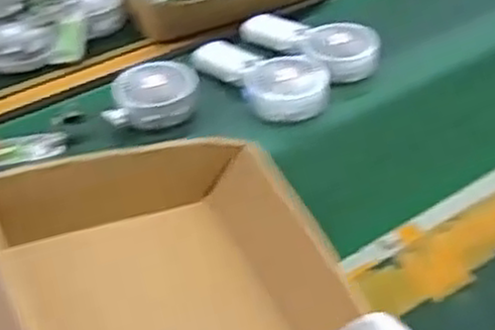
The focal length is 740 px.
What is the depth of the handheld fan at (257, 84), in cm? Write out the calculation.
Edges: (191, 62), (330, 87)
True span ~ 17.2 cm
Apparent span = sqrt((330 - 191)**2 + (87 - 62)**2) = 141 px
Depth = focal length * true span / apparent span = 740 * 17.2 / 141 = 90.3 cm
